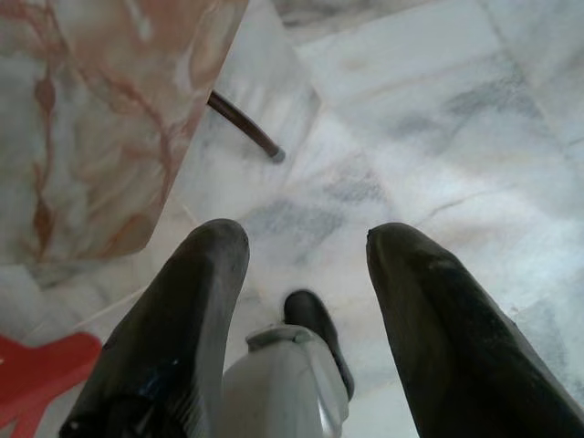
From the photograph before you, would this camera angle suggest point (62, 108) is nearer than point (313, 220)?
Yes

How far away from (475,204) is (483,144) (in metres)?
0.10

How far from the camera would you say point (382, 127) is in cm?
63.4

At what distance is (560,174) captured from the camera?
1.999 ft

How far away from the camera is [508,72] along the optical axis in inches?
24.55

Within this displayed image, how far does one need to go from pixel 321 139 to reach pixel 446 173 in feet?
0.72

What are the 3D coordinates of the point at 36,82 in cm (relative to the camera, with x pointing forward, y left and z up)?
(22.2, 15.3, 7.8)

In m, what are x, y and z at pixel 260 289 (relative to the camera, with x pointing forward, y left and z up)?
(0.643, 0.053, -0.135)

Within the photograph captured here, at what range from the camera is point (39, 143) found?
9.46 inches

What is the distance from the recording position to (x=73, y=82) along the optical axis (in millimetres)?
245

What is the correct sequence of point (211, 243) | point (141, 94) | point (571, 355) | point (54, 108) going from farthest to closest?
point (571, 355)
point (141, 94)
point (54, 108)
point (211, 243)

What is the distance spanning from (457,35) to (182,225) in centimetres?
58.7

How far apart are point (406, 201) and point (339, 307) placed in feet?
0.70

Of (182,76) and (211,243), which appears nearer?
(211,243)

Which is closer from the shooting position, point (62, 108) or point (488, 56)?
point (62, 108)

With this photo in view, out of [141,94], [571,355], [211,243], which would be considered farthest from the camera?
[571,355]

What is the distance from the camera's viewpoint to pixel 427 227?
623 millimetres

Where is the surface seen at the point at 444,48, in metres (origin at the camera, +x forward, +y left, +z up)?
(0.634, -0.265, 0.282)

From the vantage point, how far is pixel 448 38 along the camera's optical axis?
2.083 feet

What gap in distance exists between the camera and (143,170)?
360mm

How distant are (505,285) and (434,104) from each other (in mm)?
327

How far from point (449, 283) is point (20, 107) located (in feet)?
0.83

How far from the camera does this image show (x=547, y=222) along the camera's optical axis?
610 millimetres
